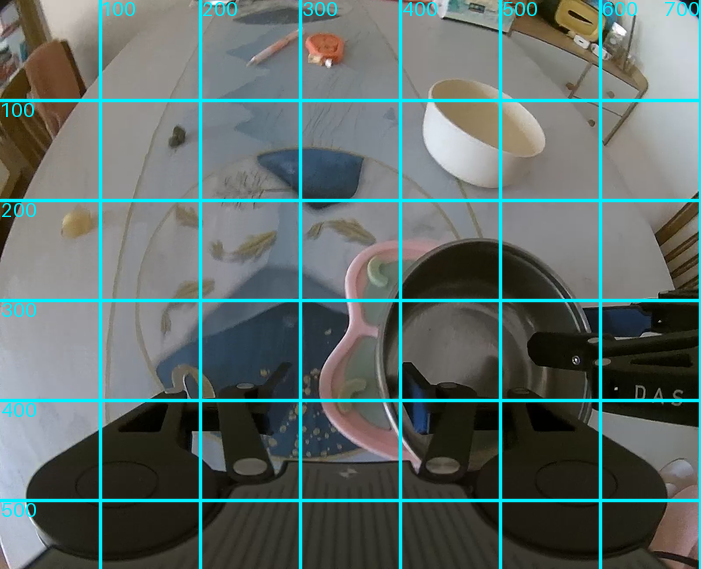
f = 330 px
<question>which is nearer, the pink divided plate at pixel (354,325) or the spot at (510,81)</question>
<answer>pink divided plate at pixel (354,325)</answer>
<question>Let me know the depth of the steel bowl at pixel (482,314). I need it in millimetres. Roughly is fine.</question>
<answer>175</answer>
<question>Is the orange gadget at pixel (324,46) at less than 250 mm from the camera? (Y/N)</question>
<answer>N</answer>
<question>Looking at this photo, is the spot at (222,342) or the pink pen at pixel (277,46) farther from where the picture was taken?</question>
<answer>pink pen at pixel (277,46)</answer>
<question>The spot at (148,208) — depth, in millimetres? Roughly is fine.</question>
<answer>234</answer>
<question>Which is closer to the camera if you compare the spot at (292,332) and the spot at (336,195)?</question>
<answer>spot at (292,332)</answer>
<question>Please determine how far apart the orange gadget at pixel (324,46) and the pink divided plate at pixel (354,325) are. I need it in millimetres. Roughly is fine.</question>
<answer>389</answer>
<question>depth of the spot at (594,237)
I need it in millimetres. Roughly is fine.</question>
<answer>269</answer>
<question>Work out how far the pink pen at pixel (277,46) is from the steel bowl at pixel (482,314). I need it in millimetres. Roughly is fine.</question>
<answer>422</answer>
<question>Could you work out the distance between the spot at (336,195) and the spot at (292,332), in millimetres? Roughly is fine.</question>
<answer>115</answer>
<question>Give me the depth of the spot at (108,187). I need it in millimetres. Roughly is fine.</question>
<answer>241</answer>
